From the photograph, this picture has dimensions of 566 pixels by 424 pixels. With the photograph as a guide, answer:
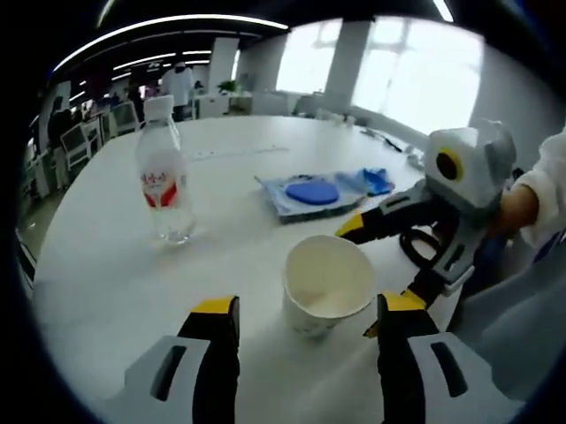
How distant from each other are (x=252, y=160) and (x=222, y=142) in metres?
0.178

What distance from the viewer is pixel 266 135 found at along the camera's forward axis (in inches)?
25.57

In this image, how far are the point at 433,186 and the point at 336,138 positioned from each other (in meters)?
0.778

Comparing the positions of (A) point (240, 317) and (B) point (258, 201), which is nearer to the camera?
(A) point (240, 317)

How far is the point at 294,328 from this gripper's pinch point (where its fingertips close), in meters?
0.061

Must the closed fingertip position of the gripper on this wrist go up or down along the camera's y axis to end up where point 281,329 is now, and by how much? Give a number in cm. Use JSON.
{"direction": "down", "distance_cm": 5.7}

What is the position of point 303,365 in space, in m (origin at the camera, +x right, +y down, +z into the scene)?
(0.003, 0.134, 0.132)

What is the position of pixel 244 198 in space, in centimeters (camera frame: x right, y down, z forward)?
(-9.7, -3.3, 31.2)

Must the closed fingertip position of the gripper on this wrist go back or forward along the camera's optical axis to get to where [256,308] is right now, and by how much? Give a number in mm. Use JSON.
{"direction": "forward", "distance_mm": 46}

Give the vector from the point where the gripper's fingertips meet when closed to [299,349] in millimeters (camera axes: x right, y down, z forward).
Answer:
(1, 73, 20)

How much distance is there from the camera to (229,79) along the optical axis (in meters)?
4.149

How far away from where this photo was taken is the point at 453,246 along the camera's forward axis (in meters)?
0.111

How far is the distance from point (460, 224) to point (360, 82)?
3.068m

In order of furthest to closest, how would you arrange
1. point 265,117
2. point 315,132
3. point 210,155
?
point 265,117, point 315,132, point 210,155

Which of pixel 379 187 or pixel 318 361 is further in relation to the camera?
pixel 379 187

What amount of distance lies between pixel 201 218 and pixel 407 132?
256.8 centimetres

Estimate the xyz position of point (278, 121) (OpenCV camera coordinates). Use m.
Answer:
(-0.123, -0.523, 0.921)

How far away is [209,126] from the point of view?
677 mm

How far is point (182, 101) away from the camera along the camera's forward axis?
1788 millimetres

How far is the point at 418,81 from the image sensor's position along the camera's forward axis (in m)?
1.550

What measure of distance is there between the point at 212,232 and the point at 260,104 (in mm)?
1995

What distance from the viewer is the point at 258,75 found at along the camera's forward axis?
4283 mm

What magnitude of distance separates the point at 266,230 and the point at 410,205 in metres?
0.189

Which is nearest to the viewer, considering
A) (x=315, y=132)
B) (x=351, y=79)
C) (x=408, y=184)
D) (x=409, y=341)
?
(x=409, y=341)

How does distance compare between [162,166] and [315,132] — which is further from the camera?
[315,132]

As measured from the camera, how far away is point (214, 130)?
0.637 metres

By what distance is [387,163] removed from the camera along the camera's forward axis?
0.688 meters
